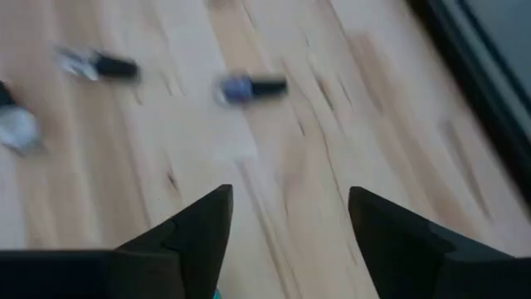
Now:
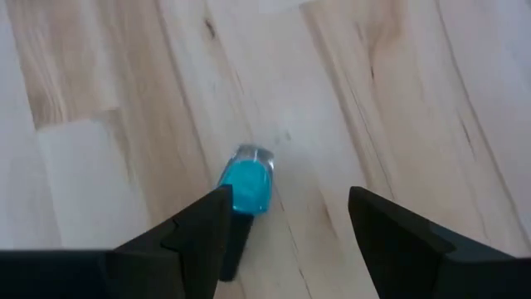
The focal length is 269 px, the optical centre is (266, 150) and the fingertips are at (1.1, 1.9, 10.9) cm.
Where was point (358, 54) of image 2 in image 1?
[275, 195]
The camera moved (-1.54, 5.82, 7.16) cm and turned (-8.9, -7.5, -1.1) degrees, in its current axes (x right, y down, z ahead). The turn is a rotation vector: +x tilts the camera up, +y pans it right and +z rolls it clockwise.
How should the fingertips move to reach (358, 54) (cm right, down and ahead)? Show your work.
Same point in image 1: (275, 195)
Lens distortion: small
With the camera's turn undone = (275, 195) rotated by (8.9, 7.5, 1.1) degrees = (310, 154)
Disparity in y = 154 - 54 = 100 px
Pixels from centre = 154 - 150 = 4 px
Depth = (focal length * move down - pixels from centre * move ahead) / disparity = (269 * 5.82 - 4 * 7.16) / 100 = (1565.58 - 28.64) / 100 = 1536.94 / 100 = 15.4 cm
Right of the camera = (x - centre x) * depth / focal length = (358 - 266) * 15.4 / 269 = 5.3 cm
Down from the camera = (y - centre y) * depth / focal length = (54 - 150) * 15.4 / 269 = -5.5 cm
From the fingertips = (right, down, depth) - fingertips = (5.3, -5.5, 15.4) - (1.1, 1.9, 10.9) = (4.2, -7.4, 4.5) cm
Between the fingers? no
